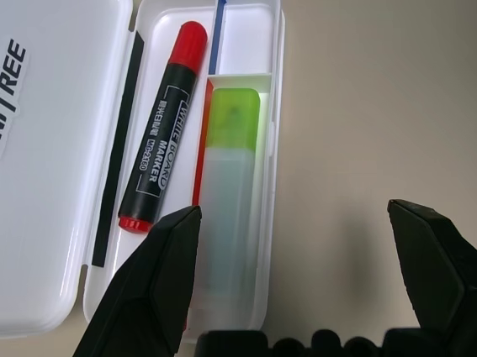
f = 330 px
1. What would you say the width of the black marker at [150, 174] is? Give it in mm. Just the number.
17
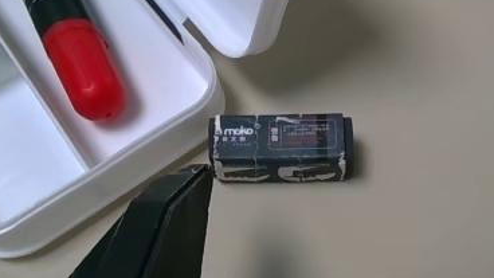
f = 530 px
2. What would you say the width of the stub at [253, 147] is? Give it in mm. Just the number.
20
